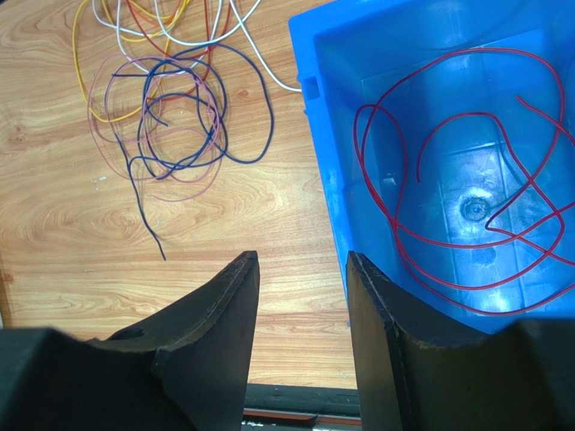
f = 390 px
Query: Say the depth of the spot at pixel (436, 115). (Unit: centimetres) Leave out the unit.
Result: 27.0
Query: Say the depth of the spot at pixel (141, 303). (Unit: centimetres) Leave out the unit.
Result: 39.9
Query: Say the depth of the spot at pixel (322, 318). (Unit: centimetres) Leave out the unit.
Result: 32.8
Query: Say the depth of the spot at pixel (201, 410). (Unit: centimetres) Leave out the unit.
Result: 7.1
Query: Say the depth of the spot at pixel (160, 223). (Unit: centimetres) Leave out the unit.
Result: 37.6
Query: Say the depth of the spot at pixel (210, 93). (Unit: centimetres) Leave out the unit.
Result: 33.4
